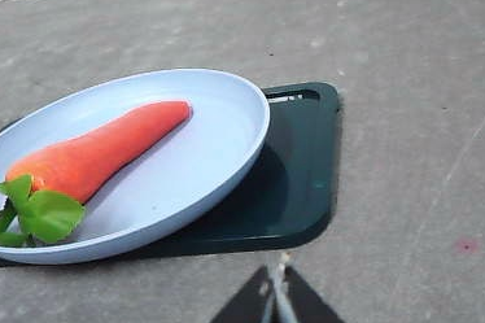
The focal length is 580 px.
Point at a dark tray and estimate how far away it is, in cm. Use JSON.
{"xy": [278, 209], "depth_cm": 32.1}
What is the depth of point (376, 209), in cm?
31.4
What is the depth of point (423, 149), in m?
0.348
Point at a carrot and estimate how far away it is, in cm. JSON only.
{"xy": [75, 166], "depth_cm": 33.2}
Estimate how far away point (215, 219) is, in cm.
32.4
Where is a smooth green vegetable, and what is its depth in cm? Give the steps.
Pixel: (47, 214)
Edges: (1, 245), (24, 175)
Span in the image = √((24 − 1)² + (245 − 175)²) = 74 px
Real span ≈ 3.9 cm
Distance = focal length × real span / span in the image = 580 × 3.9 / 74 = 30.6 cm
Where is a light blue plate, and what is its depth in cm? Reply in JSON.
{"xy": [179, 179], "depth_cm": 35.9}
